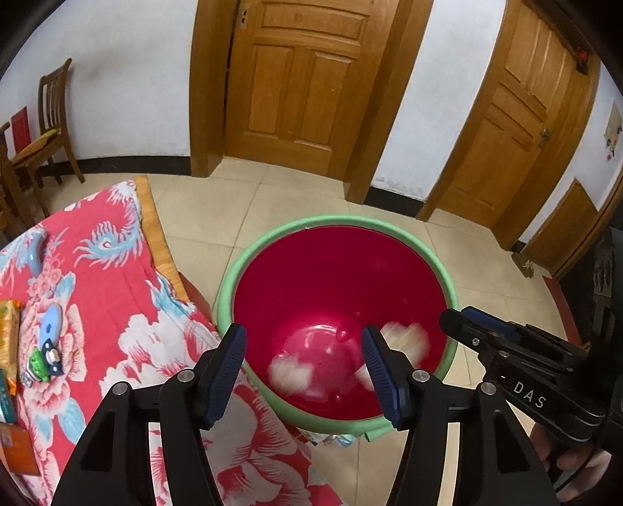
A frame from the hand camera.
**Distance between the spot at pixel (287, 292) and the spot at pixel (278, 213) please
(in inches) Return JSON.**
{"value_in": 32.0}

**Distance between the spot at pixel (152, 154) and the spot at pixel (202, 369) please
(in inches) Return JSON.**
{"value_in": 59.2}

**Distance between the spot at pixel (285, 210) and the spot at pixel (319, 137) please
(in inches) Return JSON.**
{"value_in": 20.2}

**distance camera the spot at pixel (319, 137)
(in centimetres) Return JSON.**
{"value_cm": 123.6}

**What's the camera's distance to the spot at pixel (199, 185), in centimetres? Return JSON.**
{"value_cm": 116.5}

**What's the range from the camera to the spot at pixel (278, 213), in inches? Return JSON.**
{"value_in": 43.9}

